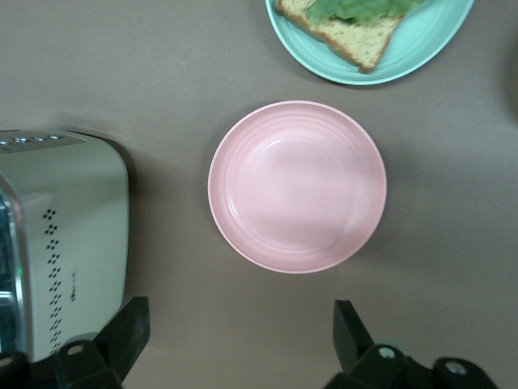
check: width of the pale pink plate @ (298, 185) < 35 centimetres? Yes
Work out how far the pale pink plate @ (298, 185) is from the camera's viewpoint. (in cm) 37.0 centimetres
